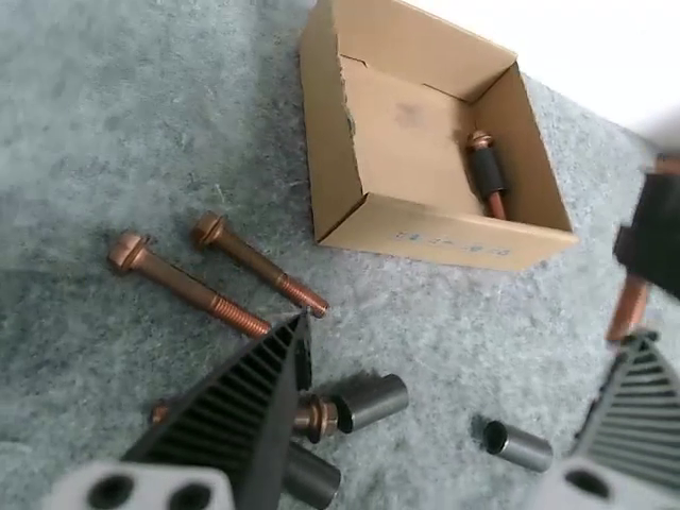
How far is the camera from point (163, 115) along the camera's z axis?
0.797 ft

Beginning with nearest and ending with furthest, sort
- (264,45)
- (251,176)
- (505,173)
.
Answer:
(251,176), (264,45), (505,173)

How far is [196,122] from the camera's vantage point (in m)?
0.251

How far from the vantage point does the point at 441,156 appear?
33.7 centimetres

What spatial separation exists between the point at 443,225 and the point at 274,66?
5.80 inches

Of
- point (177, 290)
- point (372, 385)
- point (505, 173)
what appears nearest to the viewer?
point (177, 290)

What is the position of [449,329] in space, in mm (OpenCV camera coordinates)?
(63, 44, 275)

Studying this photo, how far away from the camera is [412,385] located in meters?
0.248

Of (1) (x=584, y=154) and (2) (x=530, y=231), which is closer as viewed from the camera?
(2) (x=530, y=231)

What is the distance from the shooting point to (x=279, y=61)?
0.301m

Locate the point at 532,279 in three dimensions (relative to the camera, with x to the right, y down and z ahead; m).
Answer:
(0.132, 0.018, 0.331)

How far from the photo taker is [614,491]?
0.066 meters

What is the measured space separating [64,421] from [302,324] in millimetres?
107

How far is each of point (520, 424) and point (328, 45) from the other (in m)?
0.237

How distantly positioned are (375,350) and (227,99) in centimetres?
15.9

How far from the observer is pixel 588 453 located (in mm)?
76

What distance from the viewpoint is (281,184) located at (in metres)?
0.261

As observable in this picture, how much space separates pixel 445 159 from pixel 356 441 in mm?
203

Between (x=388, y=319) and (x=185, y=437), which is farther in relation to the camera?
(x=388, y=319)

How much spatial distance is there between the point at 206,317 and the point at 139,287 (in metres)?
0.030

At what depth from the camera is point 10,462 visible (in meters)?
0.158

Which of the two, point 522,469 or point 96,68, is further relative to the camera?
point 522,469

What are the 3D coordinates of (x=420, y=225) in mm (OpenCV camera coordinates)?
(40, -14, 242)
